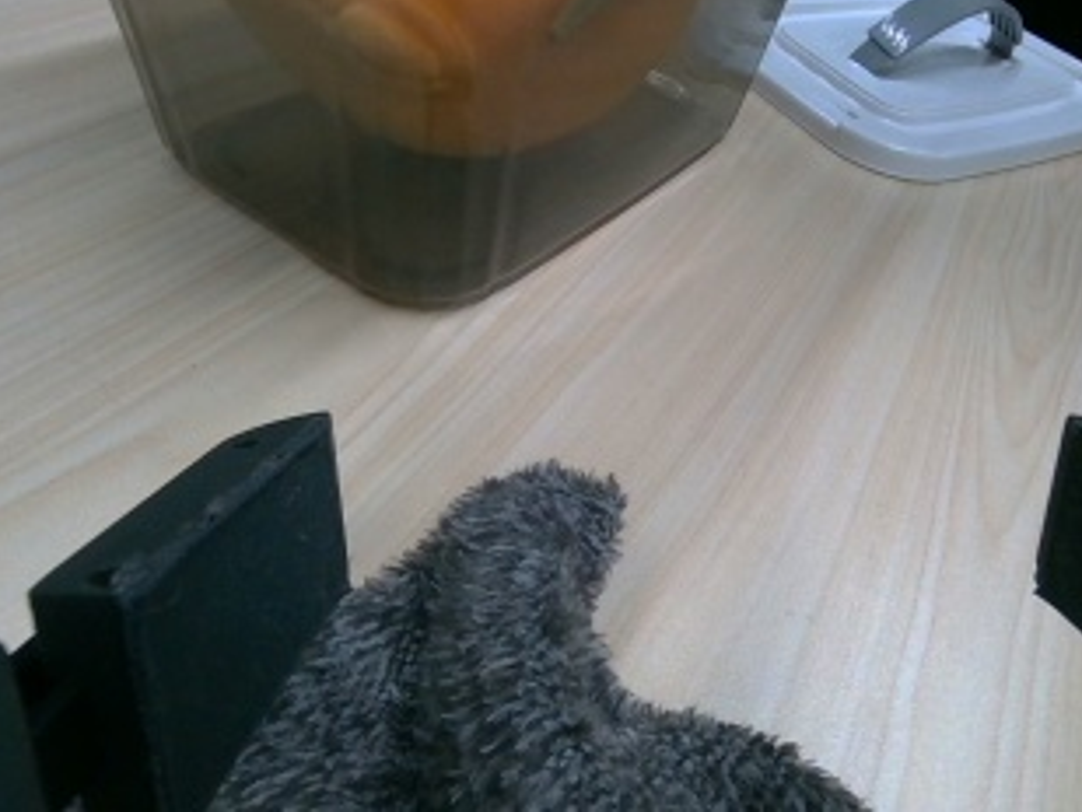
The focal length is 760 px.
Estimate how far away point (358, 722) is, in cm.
12.6
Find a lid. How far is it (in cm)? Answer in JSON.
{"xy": [982, 103], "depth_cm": 37.9}
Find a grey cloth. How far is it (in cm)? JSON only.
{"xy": [456, 705], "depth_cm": 10.9}
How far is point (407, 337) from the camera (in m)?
0.21
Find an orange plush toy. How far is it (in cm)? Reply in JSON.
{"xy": [470, 64], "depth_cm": 15.7}
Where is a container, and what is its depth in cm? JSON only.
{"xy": [428, 117], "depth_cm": 16.8}
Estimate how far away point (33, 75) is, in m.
0.26
